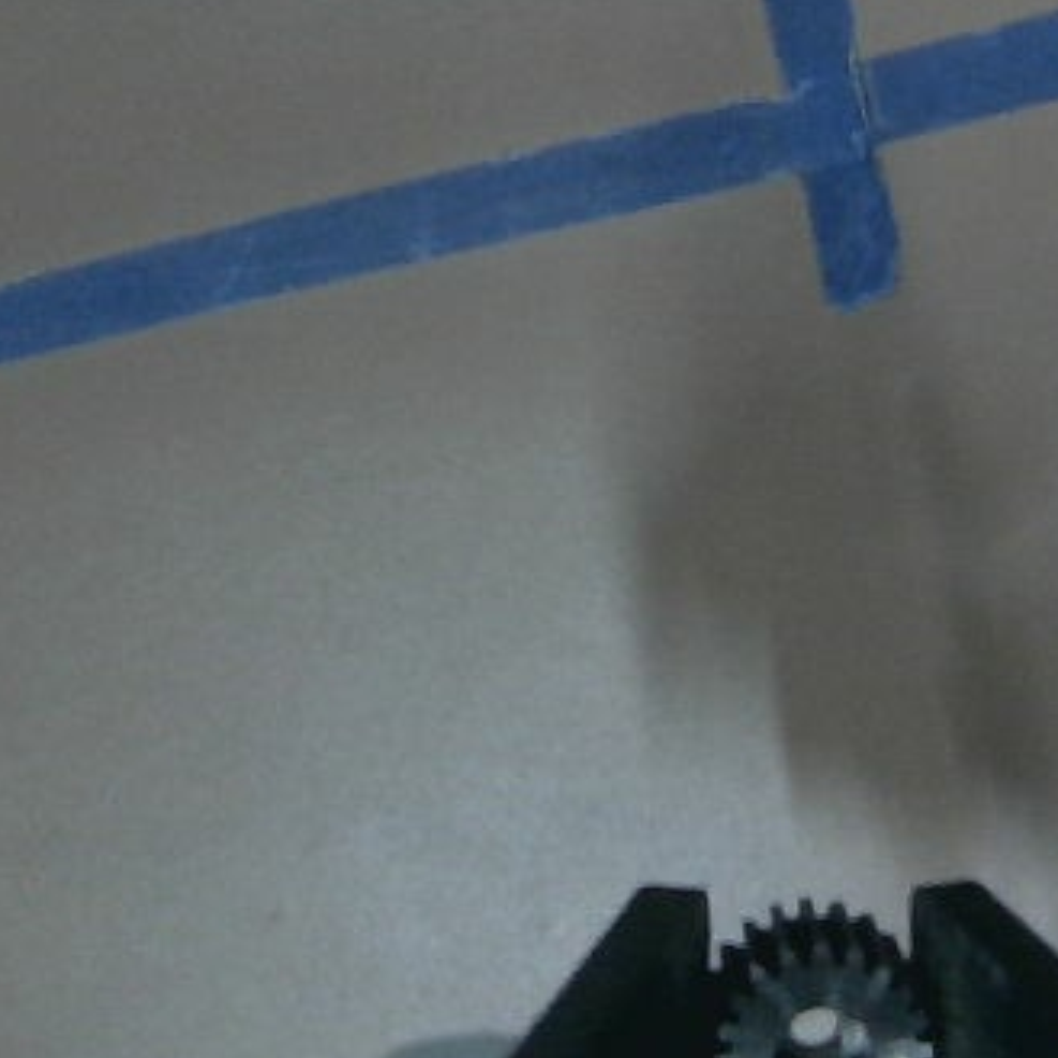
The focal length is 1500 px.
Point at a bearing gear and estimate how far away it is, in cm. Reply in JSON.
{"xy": [821, 1037], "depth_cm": 14.0}
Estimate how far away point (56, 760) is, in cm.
19.9
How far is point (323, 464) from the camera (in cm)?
19.0
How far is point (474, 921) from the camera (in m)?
0.191
